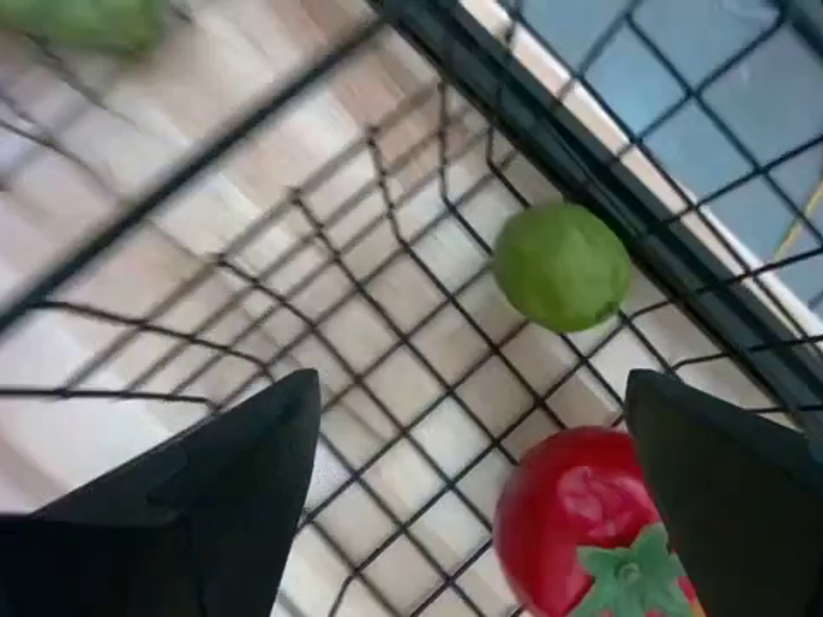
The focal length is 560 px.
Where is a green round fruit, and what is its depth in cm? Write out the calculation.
Location: (561, 266)
Opposite edges: (503, 228), (620, 306)
Size in the image = sqrt((620 - 503)**2 + (306 - 228)**2) = 141 px
Real size ~ 5.1 cm
Depth = focal length * real size / size in the image = 560 * 5.1 / 141 = 20.3 cm
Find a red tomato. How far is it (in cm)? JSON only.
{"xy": [594, 516], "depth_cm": 17.0}
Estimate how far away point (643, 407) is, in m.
0.109
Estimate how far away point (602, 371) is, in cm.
23.6
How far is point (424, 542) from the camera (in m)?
0.224
